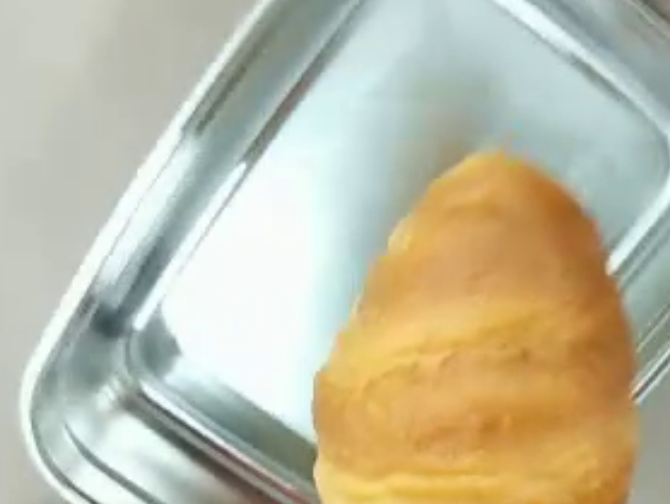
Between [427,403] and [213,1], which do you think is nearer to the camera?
[427,403]

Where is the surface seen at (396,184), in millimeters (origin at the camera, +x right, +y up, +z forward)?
(17, 19, 249)

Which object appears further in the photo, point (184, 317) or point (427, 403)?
point (184, 317)

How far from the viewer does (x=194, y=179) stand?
0.243 metres

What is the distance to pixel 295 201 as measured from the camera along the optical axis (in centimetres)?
25.3

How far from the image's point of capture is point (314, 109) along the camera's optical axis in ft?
0.806

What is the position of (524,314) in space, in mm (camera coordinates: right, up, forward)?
(23, -8, 107)

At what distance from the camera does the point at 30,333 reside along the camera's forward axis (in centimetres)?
27.6

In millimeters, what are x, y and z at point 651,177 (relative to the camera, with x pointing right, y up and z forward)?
(88, 22, 235)

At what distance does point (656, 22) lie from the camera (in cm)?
18.0

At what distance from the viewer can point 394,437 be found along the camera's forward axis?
0.108m

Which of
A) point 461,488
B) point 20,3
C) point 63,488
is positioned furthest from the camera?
point 20,3

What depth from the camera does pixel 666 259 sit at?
22.1cm

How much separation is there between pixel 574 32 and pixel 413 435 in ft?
0.503

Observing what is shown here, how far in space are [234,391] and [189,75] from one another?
0.319 ft

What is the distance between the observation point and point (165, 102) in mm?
253

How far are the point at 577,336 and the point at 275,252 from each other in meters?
0.158

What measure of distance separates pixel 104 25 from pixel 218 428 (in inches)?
5.08

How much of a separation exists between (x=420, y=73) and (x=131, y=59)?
0.277ft

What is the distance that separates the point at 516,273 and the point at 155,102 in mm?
170

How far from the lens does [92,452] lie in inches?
9.39

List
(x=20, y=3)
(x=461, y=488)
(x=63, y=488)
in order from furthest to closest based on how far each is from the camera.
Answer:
(x=20, y=3)
(x=63, y=488)
(x=461, y=488)

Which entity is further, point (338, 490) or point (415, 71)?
point (415, 71)
